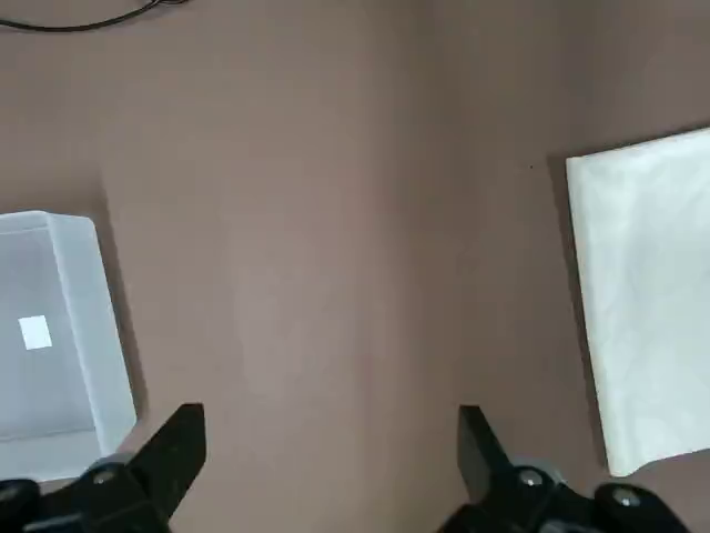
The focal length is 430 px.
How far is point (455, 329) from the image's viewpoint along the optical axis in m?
0.611

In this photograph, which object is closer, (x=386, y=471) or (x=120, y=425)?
(x=120, y=425)

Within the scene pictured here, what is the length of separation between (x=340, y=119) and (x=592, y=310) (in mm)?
439

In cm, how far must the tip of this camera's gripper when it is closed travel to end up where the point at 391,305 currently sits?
45.1

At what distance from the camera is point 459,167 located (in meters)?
0.580

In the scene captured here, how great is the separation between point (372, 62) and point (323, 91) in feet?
0.241

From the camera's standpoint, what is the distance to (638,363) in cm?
62.2

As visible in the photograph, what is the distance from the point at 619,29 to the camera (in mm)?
561

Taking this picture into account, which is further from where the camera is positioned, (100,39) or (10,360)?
(10,360)

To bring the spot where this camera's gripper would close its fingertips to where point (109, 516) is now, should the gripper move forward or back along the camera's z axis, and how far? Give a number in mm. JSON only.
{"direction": "back", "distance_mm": 77}

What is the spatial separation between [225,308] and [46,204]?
274mm

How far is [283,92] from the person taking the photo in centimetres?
56.0

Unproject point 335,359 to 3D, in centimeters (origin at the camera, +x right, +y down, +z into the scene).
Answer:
(-3.0, 12.3, 61.2)

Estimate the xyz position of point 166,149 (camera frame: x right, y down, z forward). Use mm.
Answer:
(-251, -163, 566)

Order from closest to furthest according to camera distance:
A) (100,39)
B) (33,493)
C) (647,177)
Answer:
(33,493) < (100,39) < (647,177)

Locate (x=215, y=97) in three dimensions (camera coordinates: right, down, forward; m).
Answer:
(-0.184, -0.229, 0.559)

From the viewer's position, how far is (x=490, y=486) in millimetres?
102

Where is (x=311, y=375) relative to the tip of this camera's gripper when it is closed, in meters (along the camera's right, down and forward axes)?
(-0.057, 0.097, 0.459)

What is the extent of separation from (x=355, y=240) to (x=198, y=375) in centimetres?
29.5

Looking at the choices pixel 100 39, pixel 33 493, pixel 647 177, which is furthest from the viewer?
pixel 647 177

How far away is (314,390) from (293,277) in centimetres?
16.6

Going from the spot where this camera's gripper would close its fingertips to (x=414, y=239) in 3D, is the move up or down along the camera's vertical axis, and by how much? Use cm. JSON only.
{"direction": "up", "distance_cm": 9.6}

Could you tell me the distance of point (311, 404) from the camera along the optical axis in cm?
62.0

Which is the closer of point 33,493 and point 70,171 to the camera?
point 33,493

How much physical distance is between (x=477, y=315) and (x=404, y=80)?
33.5 centimetres

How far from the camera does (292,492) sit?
63.9 cm

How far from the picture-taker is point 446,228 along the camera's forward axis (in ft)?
1.938
